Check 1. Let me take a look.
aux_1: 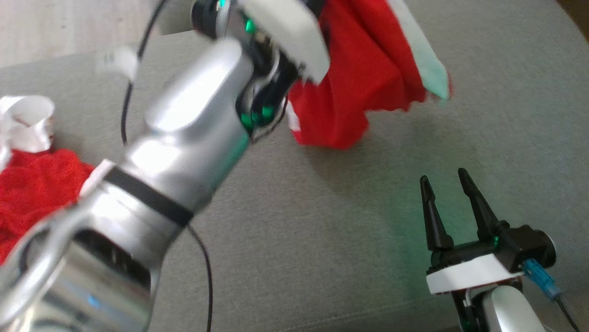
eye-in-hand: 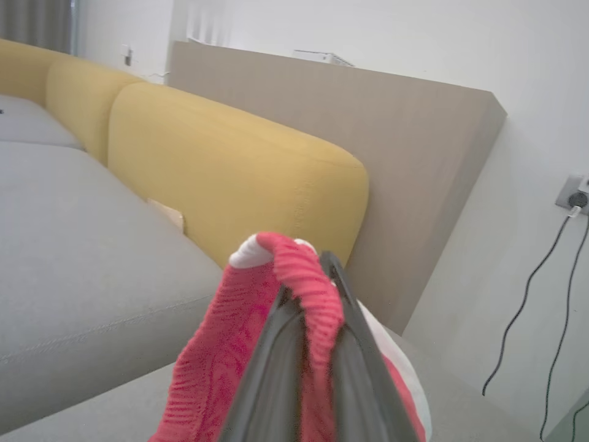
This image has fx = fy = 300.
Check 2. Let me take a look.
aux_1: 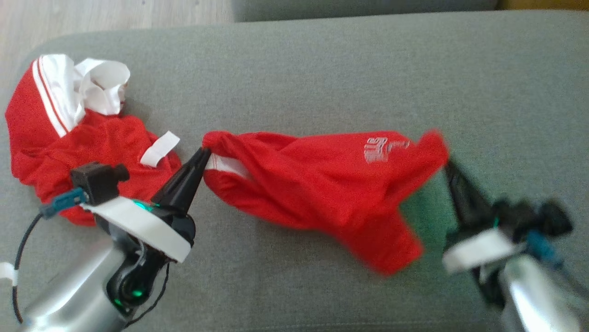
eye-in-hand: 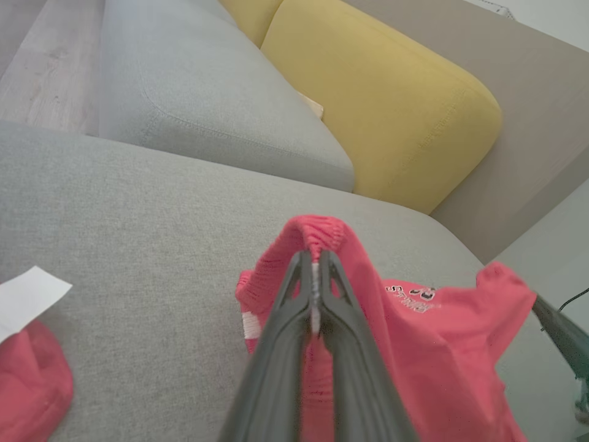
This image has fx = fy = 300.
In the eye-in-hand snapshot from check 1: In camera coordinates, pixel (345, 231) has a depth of 30.7 inches.
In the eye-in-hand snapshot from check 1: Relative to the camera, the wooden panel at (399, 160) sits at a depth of 30.9 inches.
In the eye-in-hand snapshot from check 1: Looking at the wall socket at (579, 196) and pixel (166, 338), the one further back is the wall socket at (579, 196).
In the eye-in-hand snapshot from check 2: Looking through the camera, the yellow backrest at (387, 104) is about 32.8 inches away.
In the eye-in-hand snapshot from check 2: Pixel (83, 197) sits 10.0 inches from the camera.
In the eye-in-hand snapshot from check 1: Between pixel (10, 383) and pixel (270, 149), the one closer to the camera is pixel (10, 383).
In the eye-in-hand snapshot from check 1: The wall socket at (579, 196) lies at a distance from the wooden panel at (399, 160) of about 18.0 inches.
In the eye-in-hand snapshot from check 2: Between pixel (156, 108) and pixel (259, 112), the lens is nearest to pixel (156, 108).
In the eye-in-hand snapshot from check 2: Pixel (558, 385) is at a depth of 16.6 inches.
